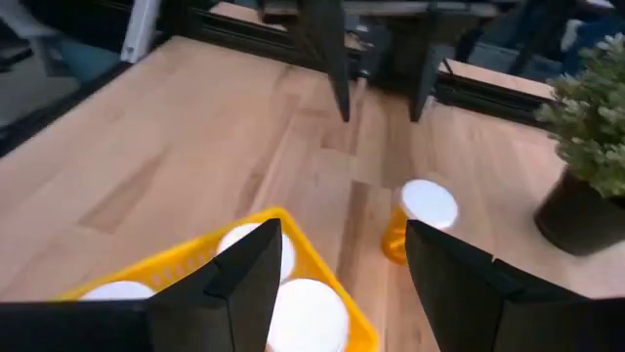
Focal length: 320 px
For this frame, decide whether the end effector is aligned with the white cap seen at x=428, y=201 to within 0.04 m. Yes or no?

no

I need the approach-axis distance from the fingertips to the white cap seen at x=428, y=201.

0.128 m

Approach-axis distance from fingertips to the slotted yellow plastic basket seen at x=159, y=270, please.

0.060 m

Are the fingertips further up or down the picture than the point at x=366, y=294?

up

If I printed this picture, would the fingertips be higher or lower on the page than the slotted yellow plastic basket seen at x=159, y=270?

higher

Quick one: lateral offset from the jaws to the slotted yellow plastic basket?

left: 0.105 m

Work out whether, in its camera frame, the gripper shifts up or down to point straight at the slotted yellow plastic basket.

down

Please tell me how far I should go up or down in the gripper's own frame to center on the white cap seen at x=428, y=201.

down: 0.049 m

